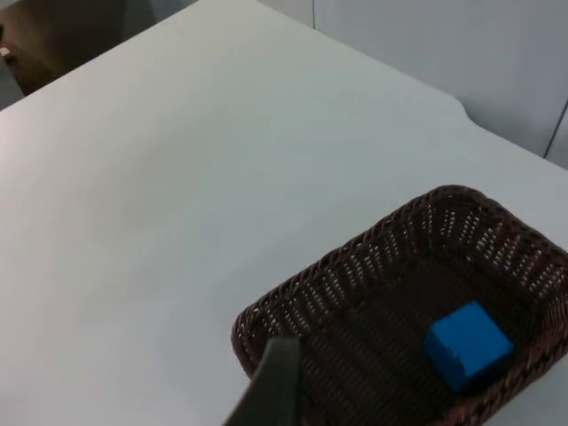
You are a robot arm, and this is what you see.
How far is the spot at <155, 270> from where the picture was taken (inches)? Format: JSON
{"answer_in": 23.7}

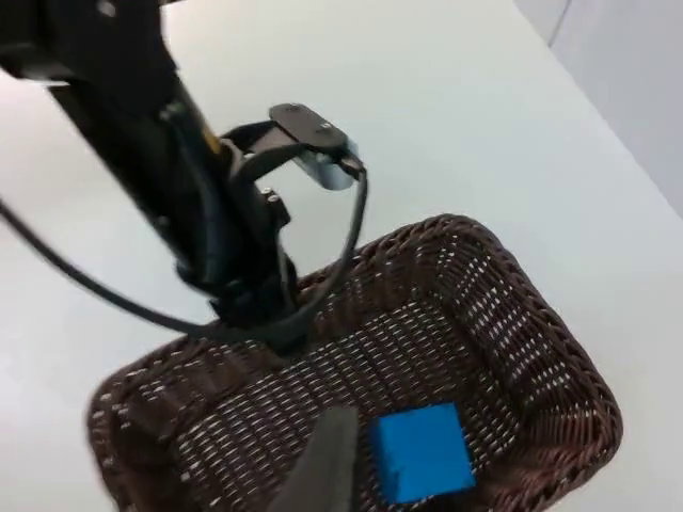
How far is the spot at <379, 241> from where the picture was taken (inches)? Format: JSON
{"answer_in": 18.8}

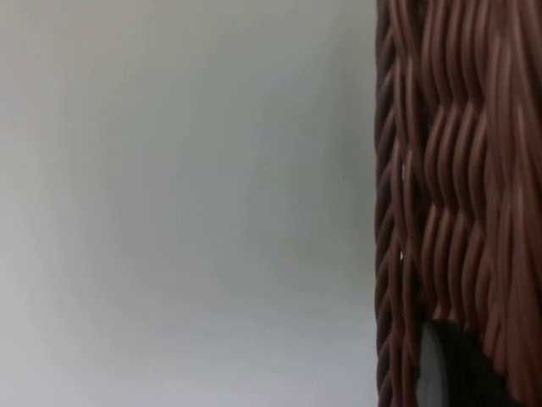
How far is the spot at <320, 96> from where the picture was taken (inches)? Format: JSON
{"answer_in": 14.6}

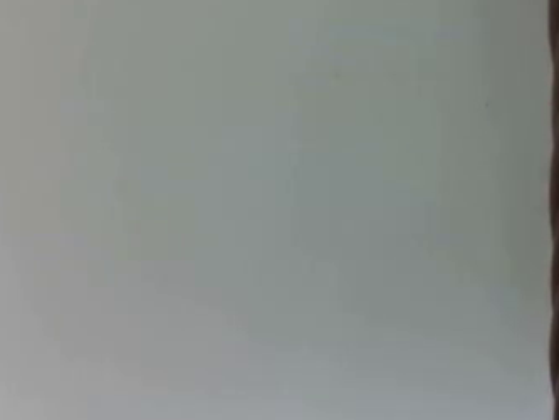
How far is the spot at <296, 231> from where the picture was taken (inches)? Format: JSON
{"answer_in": 13.6}

